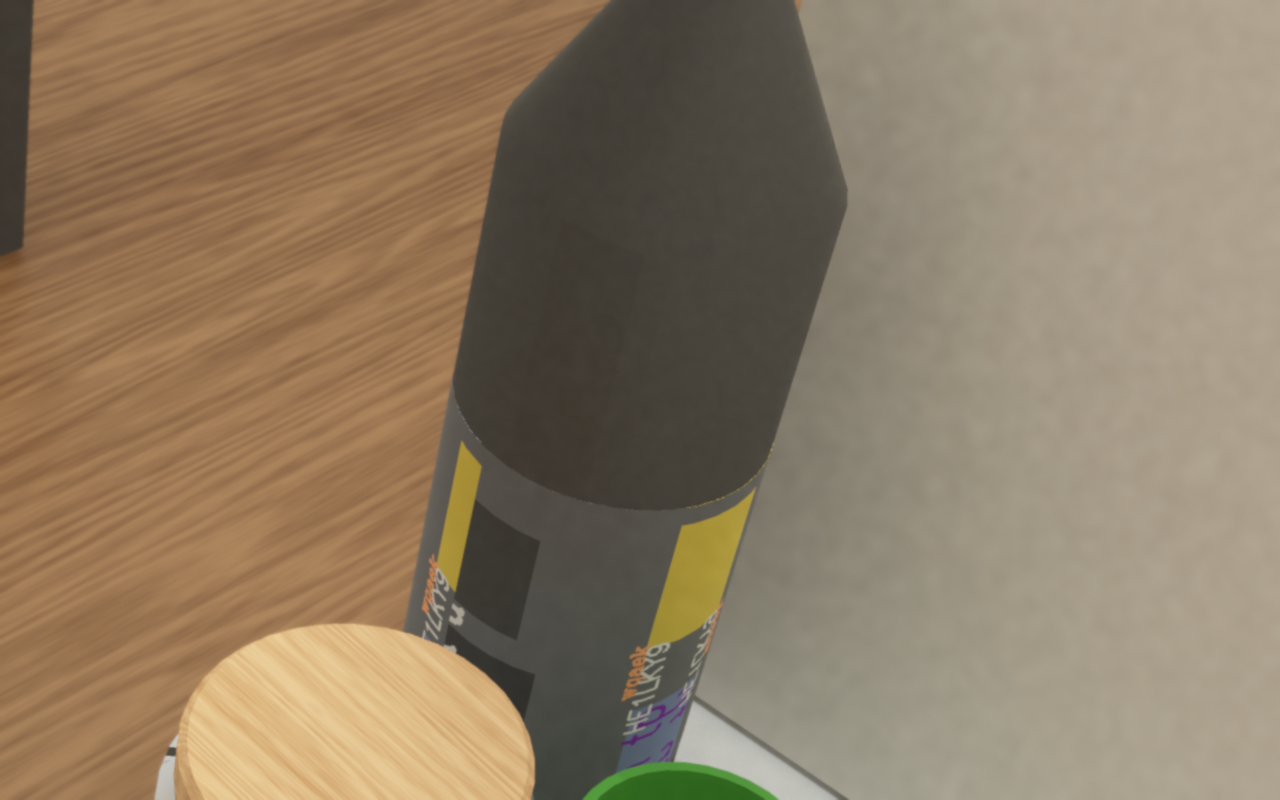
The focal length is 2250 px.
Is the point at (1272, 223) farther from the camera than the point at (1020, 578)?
No
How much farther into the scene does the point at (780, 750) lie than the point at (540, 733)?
Relative to the camera, the point at (780, 750) is deeper than the point at (540, 733) by 106 millimeters.
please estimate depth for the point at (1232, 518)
By my estimate, the point at (1232, 518) is 589 millimeters from the camera.
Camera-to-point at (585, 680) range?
In camera coordinates, the point at (585, 680) has a depth of 608 millimeters.
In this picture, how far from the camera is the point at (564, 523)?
The point at (564, 523) sits 574 millimeters from the camera.
